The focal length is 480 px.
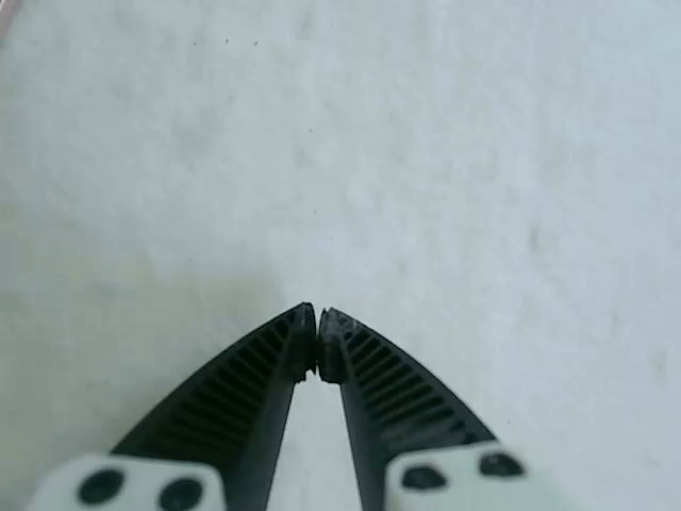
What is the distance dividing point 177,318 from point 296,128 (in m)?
0.077

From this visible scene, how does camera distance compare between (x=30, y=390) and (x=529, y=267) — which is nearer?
(x=30, y=390)

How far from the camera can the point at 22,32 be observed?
15.7cm

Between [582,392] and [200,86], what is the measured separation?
18.3cm

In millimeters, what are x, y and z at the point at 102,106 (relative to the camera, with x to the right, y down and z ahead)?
(-81, -49, 157)

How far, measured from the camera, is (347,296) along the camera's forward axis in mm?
167

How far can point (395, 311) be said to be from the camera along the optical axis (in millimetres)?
170

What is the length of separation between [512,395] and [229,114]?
0.147 meters

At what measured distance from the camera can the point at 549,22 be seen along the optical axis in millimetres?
200

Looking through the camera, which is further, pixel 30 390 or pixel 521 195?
pixel 521 195

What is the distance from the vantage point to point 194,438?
0.091 meters

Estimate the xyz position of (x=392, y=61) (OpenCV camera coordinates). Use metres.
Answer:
(0.016, -0.074, 0.182)

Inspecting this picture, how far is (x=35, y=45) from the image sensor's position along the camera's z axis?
0.157 meters

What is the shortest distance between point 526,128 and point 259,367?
0.474ft

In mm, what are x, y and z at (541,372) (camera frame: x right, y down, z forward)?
(74, 45, 188)

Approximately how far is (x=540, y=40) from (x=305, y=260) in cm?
13.3

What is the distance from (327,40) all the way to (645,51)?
0.143 m

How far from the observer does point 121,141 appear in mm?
158

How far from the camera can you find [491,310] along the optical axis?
0.184 metres

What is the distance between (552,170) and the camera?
0.193 m
